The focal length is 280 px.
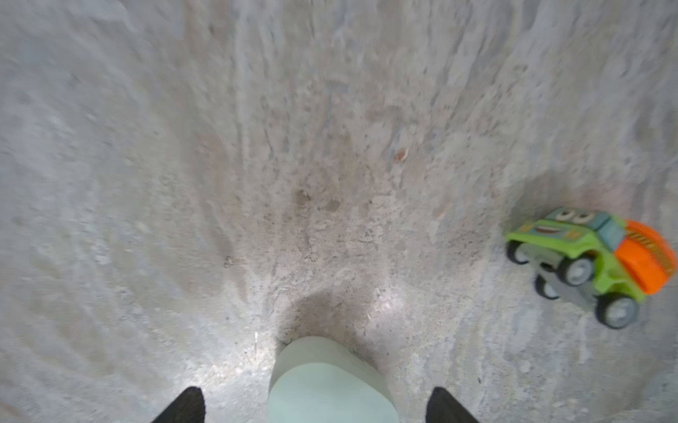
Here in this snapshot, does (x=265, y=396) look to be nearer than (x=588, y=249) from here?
No

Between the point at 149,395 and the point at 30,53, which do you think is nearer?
the point at 30,53

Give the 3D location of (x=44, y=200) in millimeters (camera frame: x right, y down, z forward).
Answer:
(-121, -5, 105)

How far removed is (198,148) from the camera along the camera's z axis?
0.366 ft

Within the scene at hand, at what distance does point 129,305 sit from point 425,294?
137mm

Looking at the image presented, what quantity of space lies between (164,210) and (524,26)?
159 millimetres

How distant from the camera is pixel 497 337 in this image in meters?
0.144

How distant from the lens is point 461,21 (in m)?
0.120

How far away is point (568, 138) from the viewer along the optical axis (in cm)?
13.3

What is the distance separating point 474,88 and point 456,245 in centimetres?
6.1

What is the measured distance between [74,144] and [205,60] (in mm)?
61

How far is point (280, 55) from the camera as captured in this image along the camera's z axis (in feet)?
0.366

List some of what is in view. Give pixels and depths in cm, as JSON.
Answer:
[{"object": "mint case", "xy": [331, 412], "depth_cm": 11.0}]

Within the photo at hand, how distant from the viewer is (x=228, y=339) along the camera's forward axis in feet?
0.409

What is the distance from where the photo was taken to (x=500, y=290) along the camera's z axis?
0.140m

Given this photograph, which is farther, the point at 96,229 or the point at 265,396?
the point at 265,396

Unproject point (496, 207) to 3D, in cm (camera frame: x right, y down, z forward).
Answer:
(6.9, -0.1, 13.3)

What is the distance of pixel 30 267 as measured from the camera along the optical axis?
4.23 inches
